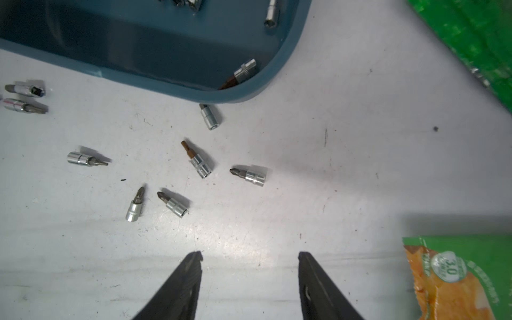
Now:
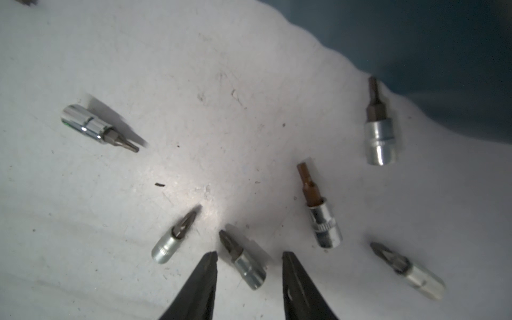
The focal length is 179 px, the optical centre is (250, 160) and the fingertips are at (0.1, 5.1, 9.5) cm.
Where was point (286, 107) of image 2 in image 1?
[169, 118]
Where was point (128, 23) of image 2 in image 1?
[91, 105]
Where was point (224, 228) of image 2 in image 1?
[160, 191]
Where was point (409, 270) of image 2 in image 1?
[245, 175]
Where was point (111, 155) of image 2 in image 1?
[96, 173]
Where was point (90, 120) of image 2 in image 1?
[81, 156]
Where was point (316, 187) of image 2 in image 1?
[191, 150]
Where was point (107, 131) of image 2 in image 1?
[90, 159]
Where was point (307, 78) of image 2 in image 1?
[173, 101]
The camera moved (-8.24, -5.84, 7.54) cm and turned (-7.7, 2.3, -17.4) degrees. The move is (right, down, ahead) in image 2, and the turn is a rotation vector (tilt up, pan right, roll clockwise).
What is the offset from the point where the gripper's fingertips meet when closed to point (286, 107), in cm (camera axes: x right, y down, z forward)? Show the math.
In image 1: (169, 118)
Lens distortion: small
Without the rotation = (169, 118) rotated by (7.7, -2.3, 17.4) degrees = (177, 65)
Parallax in x = 177 - 286 = -109 px
Pixels from centre = 177 - 250 = -73 px
Depth = (focal length · move right - pixels from centre · move ahead) / parallax = (179 · (-8.24) - (-73) · 7.54) / (-109) = (-1474.96 - (-550.42)) / (-109) = -924.54 / (-109) = 8.5 cm
Right of the camera ≈ 1.7 cm
Down from the camera ≈ -2.3 cm
Offset = (right, down, depth) - fingertips = (1.7, -2.3, 8.5) - (0.1, 5.1, 9.5) = (1.6, -7.4, -1.0) cm
Between the fingers? no
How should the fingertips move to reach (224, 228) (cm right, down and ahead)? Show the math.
In image 1: (160, 191)
Lens distortion: small
Without the rotation = (160, 191) rotated by (7.7, -2.3, 17.4) degrees = (150, 138)
Parallax in y = 138 - 228 = -90 px
Pixels from centre = 138 - 160 = -22 px
Depth = (focal length · move down - pixels from centre · move ahead) / parallax = (179 · (-5.84) - (-22) · 7.54) / (-90) = (-1045.36 - (-165.88)) / (-90) = -879.48 / (-90) = 9.8 cm
Right of the camera ≈ -1.4 cm
Down from the camera ≈ 3.5 cm
Offset = (right, down, depth) - fingertips = (-1.4, 3.5, 9.8) - (0.1, 5.1, 9.5) = (-1.5, -1.6, 0.3) cm
Between the fingers? maybe
